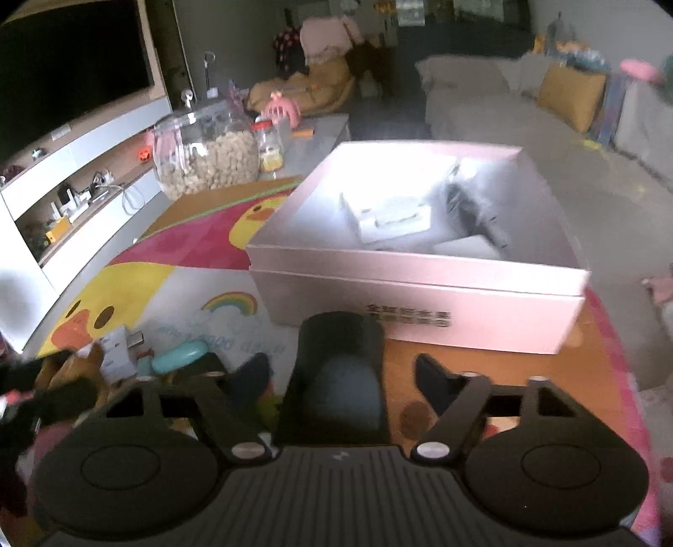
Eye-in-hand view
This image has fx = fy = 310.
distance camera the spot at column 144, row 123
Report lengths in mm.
About 1876 millimetres from the camera.
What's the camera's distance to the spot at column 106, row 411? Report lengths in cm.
Approximately 6.0 centimetres.
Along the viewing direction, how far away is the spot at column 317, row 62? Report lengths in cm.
Depth: 197.9 centimetres.
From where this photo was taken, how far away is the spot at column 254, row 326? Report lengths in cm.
22.9 centimetres or so.
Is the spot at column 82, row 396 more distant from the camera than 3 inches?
Yes.
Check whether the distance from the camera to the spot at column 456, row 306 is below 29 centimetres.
Yes.
